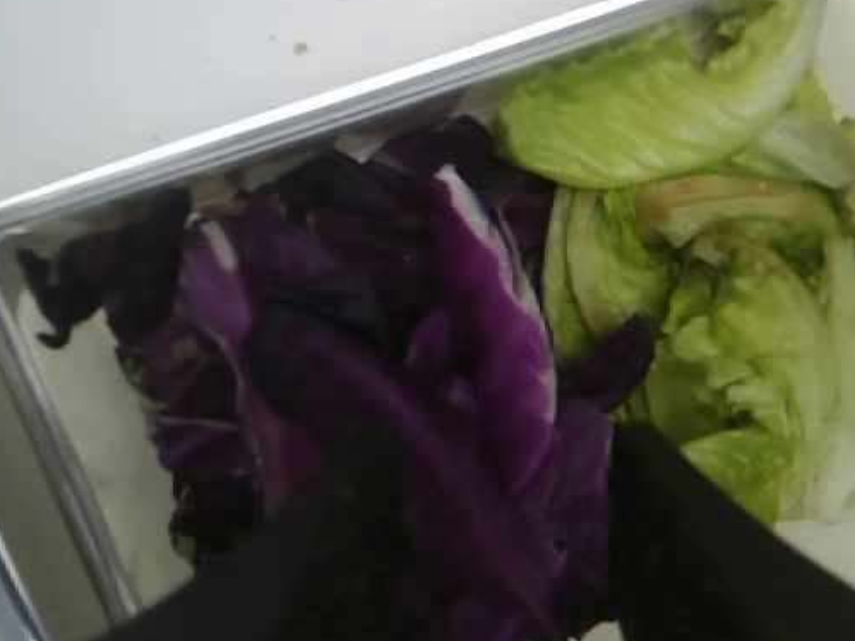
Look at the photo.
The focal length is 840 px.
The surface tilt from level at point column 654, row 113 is 12 degrees.
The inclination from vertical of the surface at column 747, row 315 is 73 degrees.
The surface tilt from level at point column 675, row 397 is 36 degrees.
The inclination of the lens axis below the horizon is 81 degrees.
